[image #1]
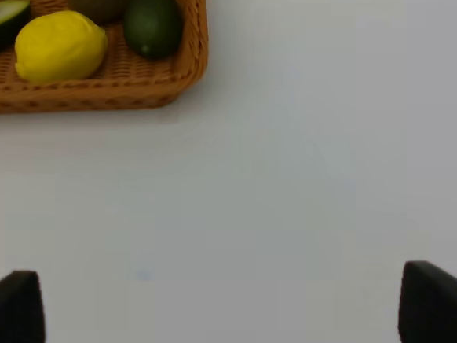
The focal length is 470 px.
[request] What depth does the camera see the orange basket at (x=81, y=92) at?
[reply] approximately 409 millimetres
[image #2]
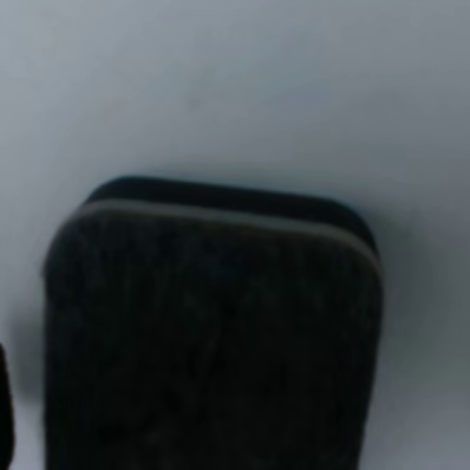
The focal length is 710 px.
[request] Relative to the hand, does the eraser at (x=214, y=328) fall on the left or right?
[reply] left
